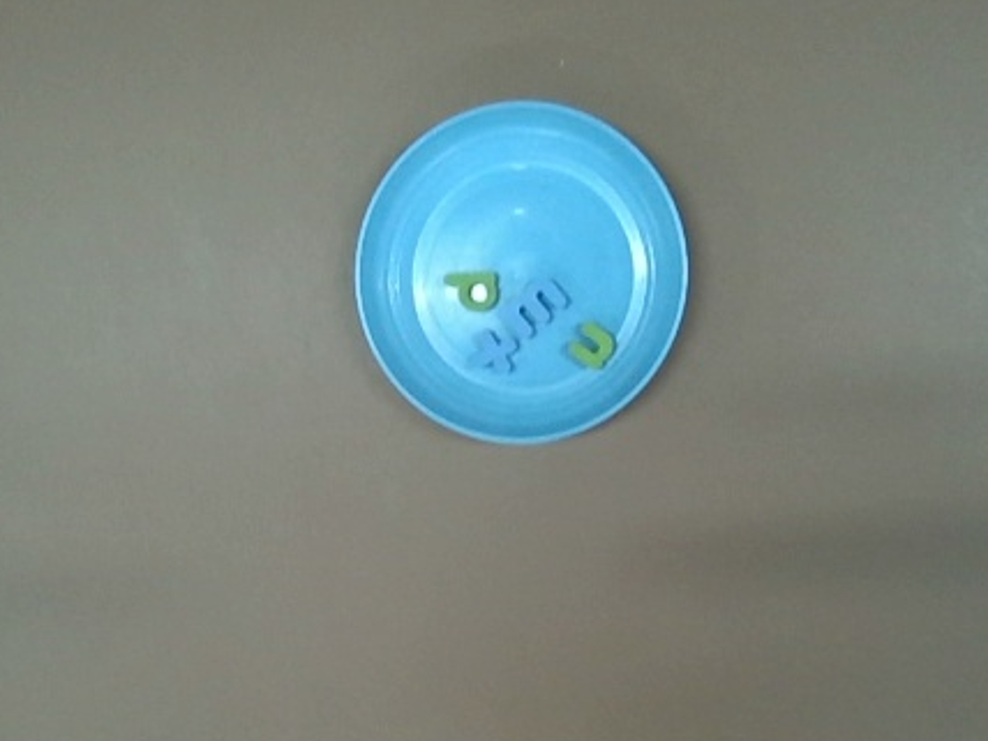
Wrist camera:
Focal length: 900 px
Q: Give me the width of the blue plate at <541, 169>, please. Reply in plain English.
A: Roughly 20.0 cm.
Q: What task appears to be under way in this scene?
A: The task is not certain, but it may involve placing small letter-shaped pieces on a plate or picking them up from it.
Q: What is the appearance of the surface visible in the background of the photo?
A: It is a plain, smooth-looking surface of a brownish-grey colour.
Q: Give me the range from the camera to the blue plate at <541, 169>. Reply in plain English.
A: 53.5 cm or so.
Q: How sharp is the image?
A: The image is somewhat soft and grainy, with little fine detail.
